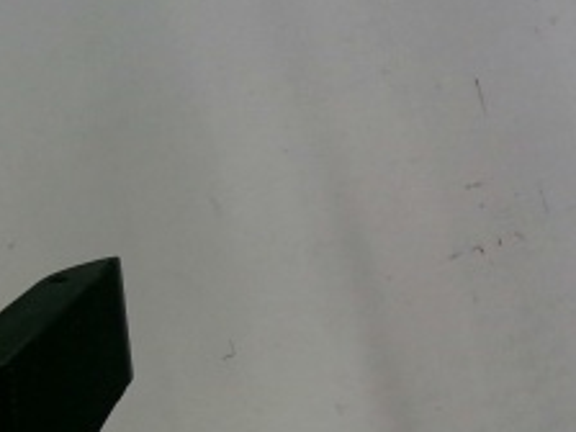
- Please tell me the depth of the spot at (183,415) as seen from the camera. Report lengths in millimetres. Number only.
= 245
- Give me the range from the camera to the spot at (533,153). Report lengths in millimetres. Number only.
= 238
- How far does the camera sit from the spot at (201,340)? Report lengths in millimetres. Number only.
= 246
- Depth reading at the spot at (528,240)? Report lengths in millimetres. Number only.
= 236
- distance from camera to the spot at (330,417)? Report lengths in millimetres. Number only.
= 239
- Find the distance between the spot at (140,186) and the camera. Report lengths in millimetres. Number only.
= 253
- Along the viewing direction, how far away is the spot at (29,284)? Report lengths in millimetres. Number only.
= 253
